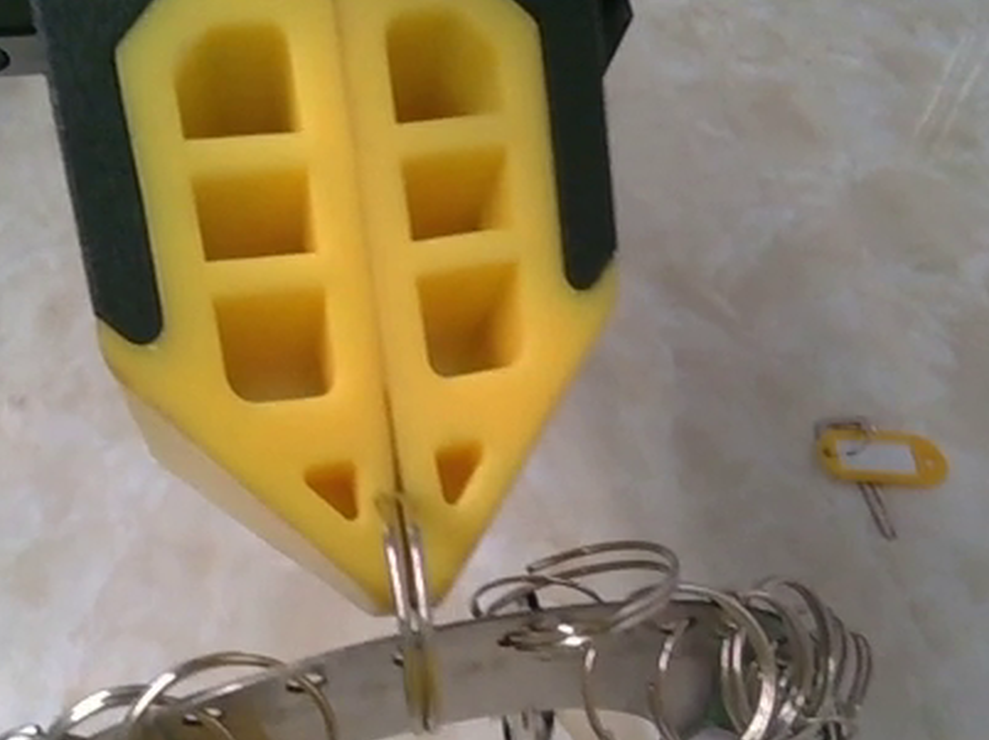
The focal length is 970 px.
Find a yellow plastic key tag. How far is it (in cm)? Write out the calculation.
Pixel: (867, 458)
Edges: (819, 453), (944, 462)
Apparent span = √((944 − 819)² + (462 − 453)²) = 125 px
True span ≈ 4.8 cm
Depth = focal length × true span / apparent span = 970 × 4.8 / 125 = 37.2 cm
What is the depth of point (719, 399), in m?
0.370
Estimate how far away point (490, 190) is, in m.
0.097
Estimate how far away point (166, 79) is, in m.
0.085
